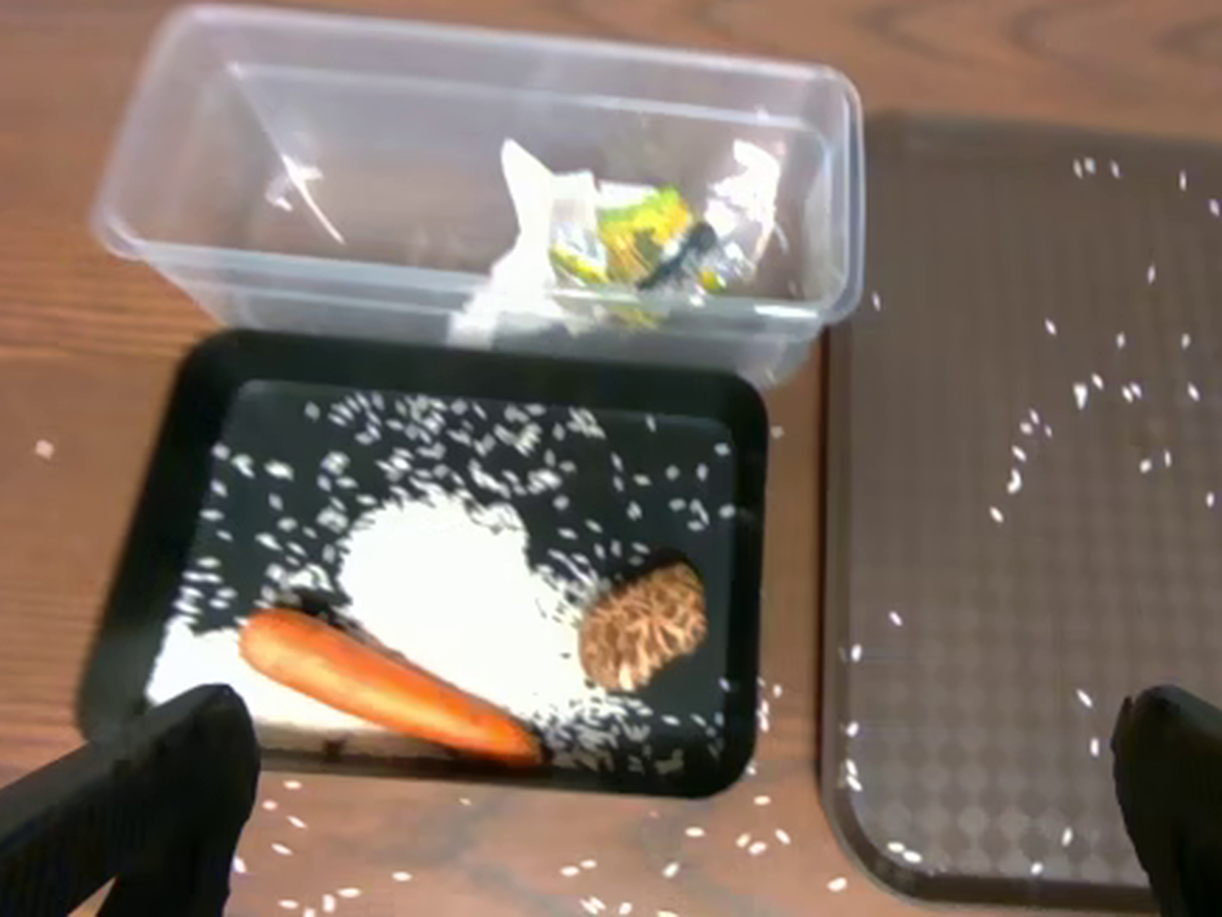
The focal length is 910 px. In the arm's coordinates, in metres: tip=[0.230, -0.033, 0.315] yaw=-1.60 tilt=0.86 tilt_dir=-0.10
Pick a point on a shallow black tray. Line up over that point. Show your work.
Shallow black tray: pixel (671, 413)
Spot straight below the gripper: (628, 782)
Error right in the picture ≈ 0.015 m
Error up in the picture ≈ 0.172 m
Picture right, in the arm's axes = (cos(yaw), sin(yaw)) = (cos(-1.60), sin(-1.60)) = (-0.029, -1.000)
Picture up, in the arm's axes = (-sin(yaw), cos(yaw)) = (1.000, -0.029)
Move = error right · picture right + error up · picture up = 0.015 · (-0.029, -1.000) + 0.172 · (1.000, -0.029) = (0.172, -0.020) m
New position = tip + move = (0.230, -0.033) + (0.172, -0.020) = (0.402, -0.053) m
Length of the move = √(0.172² + (-0.020)²) = 0.173 m
Already lined up (within 0.02 m)? 0.173 ≥ 0.02, so no
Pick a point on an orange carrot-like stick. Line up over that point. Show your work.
Orange carrot-like stick: pixel (304, 651)
Spot straight below the gripper: (628, 782)
Error right in the picture ≈ -0.137 m
Error up in the picture ≈ 0.048 m
Picture right, in the arm's axes = (cos(yaw), sin(yaw)) = (cos(-1.60), sin(-1.60)) = (-0.029, -1.000)
Picture up, in the arm's axes = (-sin(yaw), cos(yaw)) = (1.000, -0.029)
Move = error right · picture right + error up · picture up = -0.137 · (-0.029, -1.000) + 0.048 · (1.000, -0.029) = (0.052, 0.136) m
New position = tip + move = (0.230, -0.033) + (0.052, 0.136) = (0.282, 0.103) m
Length of the move = √(0.052² + 0.136²) = 0.146 m
Already lined up (within 0.02 m)? 0.146 ≥ 0.02, so no
